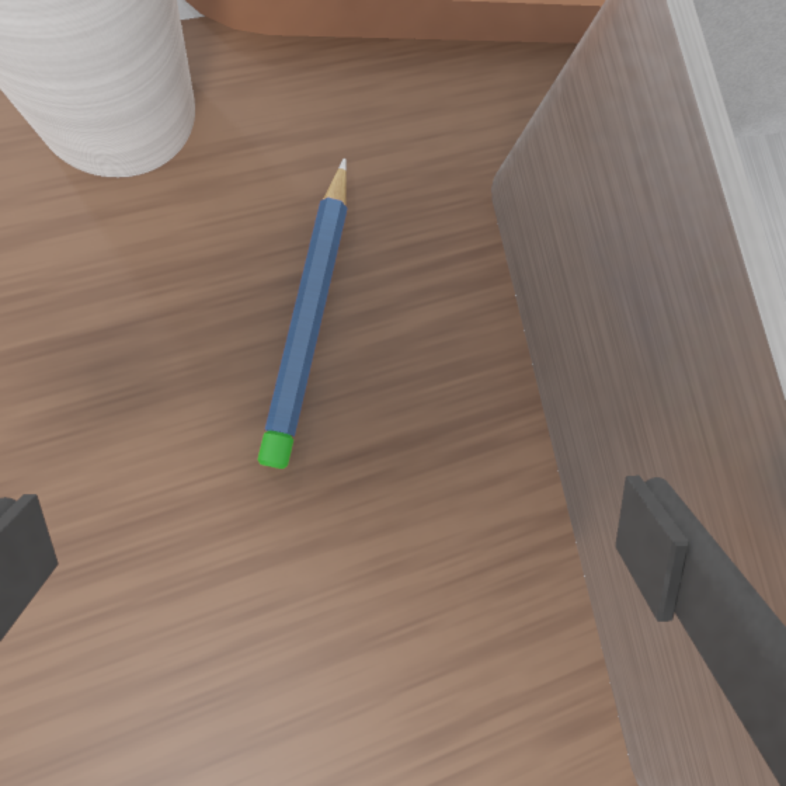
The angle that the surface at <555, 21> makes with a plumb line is 0°.
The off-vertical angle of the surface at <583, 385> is 0°.
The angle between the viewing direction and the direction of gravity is 13°.
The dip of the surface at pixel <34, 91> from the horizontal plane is 87°.
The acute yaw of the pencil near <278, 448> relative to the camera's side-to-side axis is 79°.
